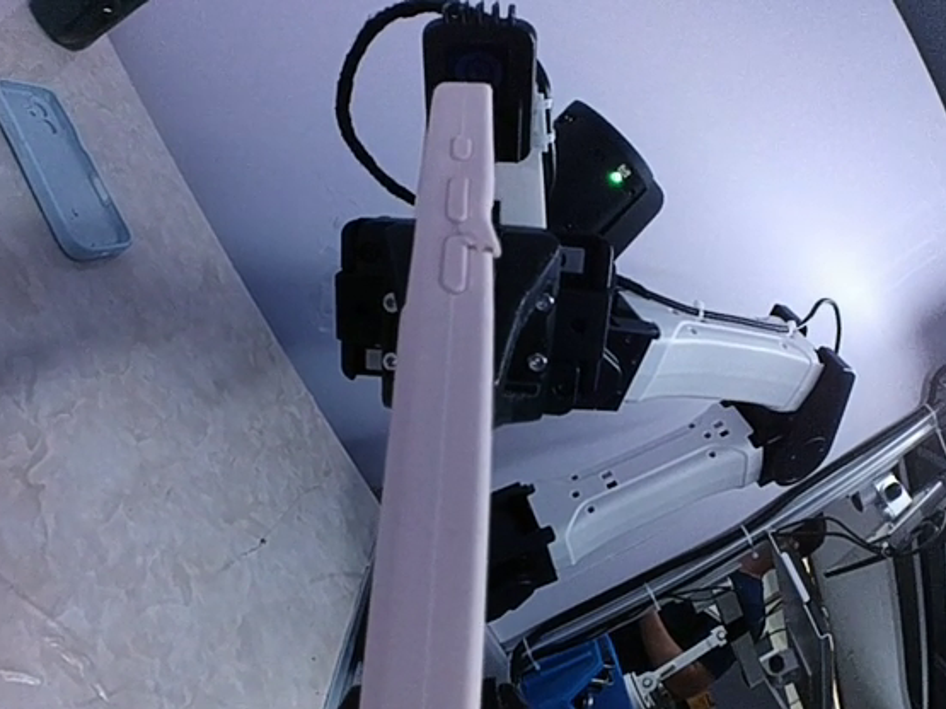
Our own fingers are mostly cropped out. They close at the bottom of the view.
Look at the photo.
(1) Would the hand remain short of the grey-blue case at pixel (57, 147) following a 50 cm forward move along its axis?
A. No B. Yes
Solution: A
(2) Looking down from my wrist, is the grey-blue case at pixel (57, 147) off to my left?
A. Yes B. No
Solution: A
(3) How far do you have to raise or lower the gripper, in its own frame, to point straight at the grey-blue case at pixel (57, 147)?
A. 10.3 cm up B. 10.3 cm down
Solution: A
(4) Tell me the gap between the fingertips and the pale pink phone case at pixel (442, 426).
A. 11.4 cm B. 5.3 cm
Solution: B
